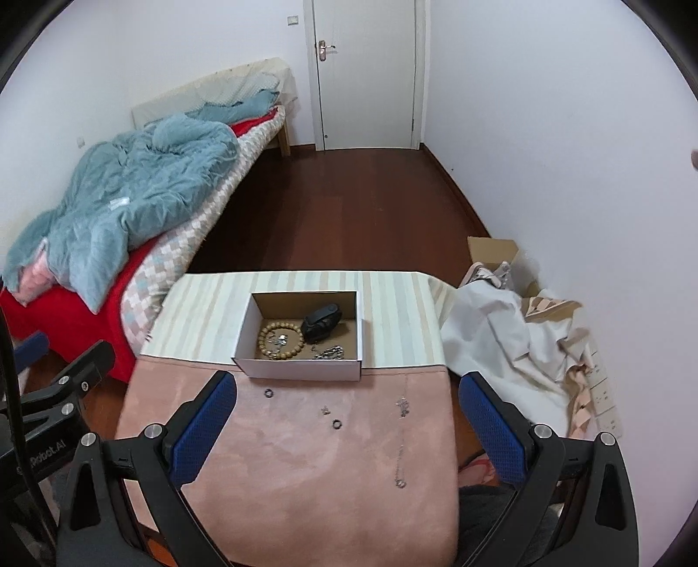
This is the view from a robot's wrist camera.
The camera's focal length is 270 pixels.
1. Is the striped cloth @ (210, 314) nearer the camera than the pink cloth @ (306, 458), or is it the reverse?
The pink cloth
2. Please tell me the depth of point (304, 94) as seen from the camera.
About 174 cm
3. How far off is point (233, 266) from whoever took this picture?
About 122 cm
